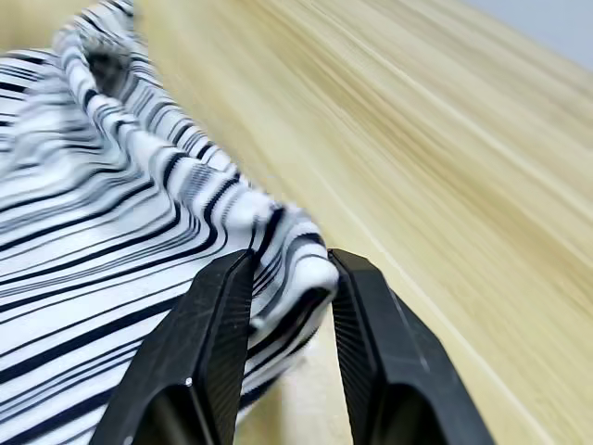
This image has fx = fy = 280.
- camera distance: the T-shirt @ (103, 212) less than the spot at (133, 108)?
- yes
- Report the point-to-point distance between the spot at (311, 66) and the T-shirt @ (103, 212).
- The T-shirt @ (103, 212) lies at a distance from the spot at (311, 66) of about 27.2 cm.
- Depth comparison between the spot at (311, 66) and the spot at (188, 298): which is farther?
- In terms of distance to the camera, between the spot at (311, 66) and the spot at (188, 298) the larger belongs to the spot at (311, 66).
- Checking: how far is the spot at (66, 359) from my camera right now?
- The estimated depth of the spot at (66, 359) from the camera is 11.1 cm.
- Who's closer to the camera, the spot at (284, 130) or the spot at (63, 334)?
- Depth-wise, of the spot at (284, 130) and the spot at (63, 334), the nearer is the spot at (63, 334).
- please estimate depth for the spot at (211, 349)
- Measured from the camera, the spot at (211, 349) is 5.7 cm away.
